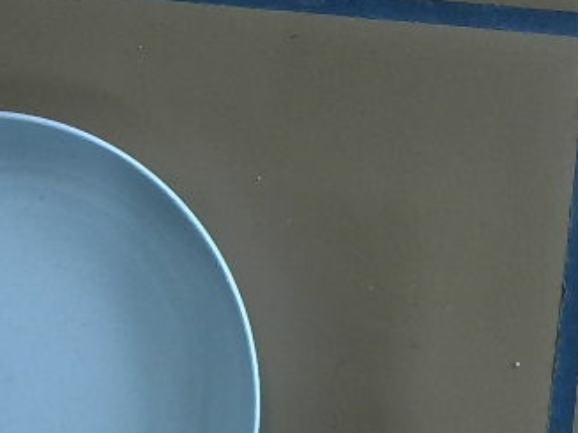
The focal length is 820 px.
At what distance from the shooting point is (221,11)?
350mm

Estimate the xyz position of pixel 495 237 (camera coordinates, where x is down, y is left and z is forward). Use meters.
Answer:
(0.009, -0.086, 0.335)

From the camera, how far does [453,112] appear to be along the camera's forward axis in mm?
334

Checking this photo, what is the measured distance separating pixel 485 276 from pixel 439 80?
8.4 cm

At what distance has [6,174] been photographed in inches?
14.29

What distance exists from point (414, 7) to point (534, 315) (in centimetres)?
13.8

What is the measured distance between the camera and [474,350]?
34.2 centimetres

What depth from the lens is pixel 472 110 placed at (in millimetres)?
332

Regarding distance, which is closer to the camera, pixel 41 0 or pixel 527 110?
pixel 527 110

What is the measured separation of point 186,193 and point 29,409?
116 mm

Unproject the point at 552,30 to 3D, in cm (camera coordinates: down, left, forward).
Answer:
(-7.6, -10.8, 32.3)

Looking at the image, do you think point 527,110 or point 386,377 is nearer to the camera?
point 527,110

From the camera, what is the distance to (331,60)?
1.123ft

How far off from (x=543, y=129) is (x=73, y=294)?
213 millimetres

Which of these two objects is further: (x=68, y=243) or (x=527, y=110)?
(x=68, y=243)

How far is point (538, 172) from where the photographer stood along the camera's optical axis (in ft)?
1.08

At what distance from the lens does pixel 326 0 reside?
340 millimetres

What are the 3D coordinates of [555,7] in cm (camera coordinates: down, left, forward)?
(-8.6, -11.0, 32.2)

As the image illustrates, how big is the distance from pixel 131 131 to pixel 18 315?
94mm

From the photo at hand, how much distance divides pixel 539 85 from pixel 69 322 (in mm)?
225

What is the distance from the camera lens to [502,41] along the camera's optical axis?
327 millimetres
